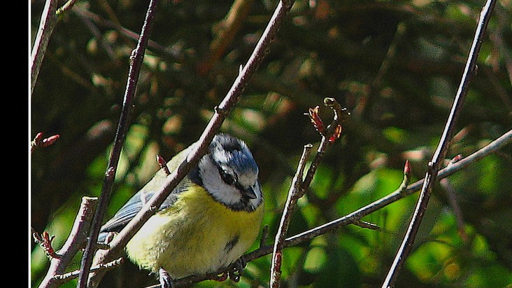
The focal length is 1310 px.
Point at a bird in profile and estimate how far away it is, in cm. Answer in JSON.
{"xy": [197, 216], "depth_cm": 60.4}
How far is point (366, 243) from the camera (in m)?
0.67
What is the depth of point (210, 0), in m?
0.67
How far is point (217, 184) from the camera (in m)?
0.61
